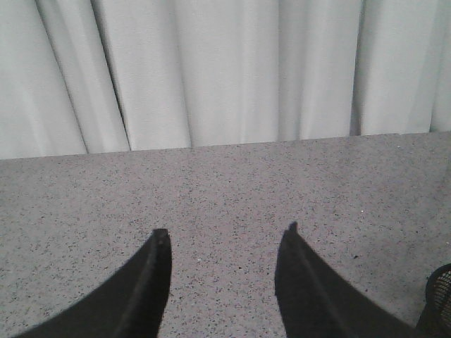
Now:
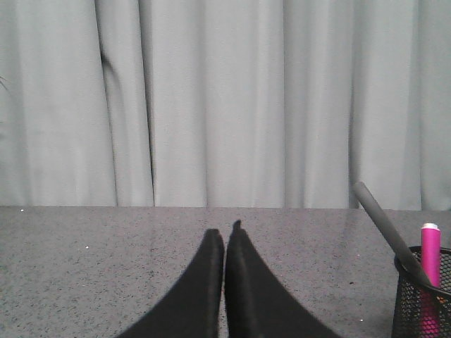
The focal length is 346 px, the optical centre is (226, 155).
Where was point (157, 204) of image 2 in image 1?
[133, 148]
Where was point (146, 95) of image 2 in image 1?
[95, 17]
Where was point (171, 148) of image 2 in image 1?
[140, 85]
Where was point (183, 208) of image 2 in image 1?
[164, 151]
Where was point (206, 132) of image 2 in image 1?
[181, 59]
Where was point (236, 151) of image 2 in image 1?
[220, 80]
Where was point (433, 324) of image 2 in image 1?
out of view
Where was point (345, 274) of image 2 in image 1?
[348, 242]
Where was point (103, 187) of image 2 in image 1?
[66, 135]
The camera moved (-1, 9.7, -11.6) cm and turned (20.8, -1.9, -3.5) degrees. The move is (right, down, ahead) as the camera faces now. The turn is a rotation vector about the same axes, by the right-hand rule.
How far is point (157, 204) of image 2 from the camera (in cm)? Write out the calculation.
Match in image 1: (133, 148)
Lens distortion: small
Corrected for the turn = (133, 148) rotated by (-20.8, 1.9, 3.5) degrees = (137, 272)
Shift in y = 272 - 204 = 68 px
Pixels from centre = 272 - 155 = 117 px
Depth = (focal length × move down - pixels from centre × move ahead) / shift = (346 × 9.7 - 117 × (-11.6)) / 68 = (3356.2 - (-1357.2)) / 68 = 4713.4 / 68 = 69.3 cm
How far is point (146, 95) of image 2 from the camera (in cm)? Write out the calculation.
Match in image 1: (95, 17)
Lens distortion: small
Corrected for the turn = (95, 17) rotated by (-20.8, 1.9, 3.5) degrees = (121, 143)
Shift in y = 143 - 95 = 48 px
Pixels from centre = 143 - 155 = -12 px
Depth = (focal length × move down - pixels from centre × move ahead) / shift = (346 × 9.7 - (-12) × (-11.6)) / 48 = (3356.2 - 139.2) / 48 = 3217 / 48 = 67.0 cm
